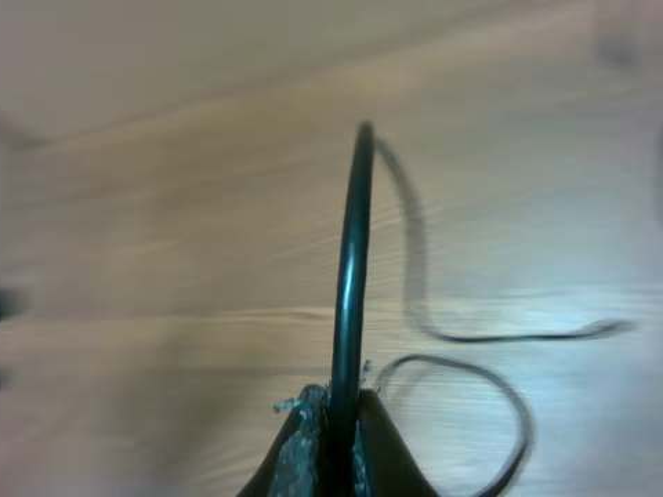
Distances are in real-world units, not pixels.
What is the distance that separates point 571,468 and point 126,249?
2.227 ft

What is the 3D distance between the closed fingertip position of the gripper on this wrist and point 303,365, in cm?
45.5

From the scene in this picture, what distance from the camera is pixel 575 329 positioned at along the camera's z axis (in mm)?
422

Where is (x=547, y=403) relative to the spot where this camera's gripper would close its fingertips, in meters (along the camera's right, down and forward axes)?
(0.200, 0.112, 0.318)

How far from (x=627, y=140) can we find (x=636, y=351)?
0.220 m

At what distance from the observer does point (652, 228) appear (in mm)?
420

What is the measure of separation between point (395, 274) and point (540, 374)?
0.186 meters

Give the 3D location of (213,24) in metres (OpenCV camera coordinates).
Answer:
(-0.164, -0.313, 0.628)

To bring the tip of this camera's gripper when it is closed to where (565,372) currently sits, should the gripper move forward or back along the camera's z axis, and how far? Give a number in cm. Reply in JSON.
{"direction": "forward", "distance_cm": 32.0}

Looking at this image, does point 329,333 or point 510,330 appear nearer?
point 510,330

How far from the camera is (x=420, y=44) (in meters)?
0.615

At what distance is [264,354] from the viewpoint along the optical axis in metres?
0.564

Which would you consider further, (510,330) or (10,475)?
(10,475)

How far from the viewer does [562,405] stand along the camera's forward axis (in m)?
0.408

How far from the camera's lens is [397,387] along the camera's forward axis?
18.92 inches

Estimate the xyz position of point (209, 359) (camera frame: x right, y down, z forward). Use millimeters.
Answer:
(-161, 147, 599)

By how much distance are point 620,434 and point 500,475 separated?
112mm

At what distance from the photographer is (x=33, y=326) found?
779 mm

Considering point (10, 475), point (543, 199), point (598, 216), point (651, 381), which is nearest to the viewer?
point (651, 381)

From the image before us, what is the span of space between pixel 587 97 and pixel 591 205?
132mm

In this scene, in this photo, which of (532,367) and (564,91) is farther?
(564,91)

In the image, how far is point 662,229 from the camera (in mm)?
416

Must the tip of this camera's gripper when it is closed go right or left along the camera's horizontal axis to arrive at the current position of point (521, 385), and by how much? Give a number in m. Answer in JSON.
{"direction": "right", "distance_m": 0.181}

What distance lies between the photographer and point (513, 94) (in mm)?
530

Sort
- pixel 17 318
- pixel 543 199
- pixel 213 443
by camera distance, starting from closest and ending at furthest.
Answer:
pixel 543 199
pixel 213 443
pixel 17 318

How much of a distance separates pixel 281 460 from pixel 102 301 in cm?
75.2

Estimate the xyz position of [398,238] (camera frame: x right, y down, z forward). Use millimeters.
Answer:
(81, -13, 536)
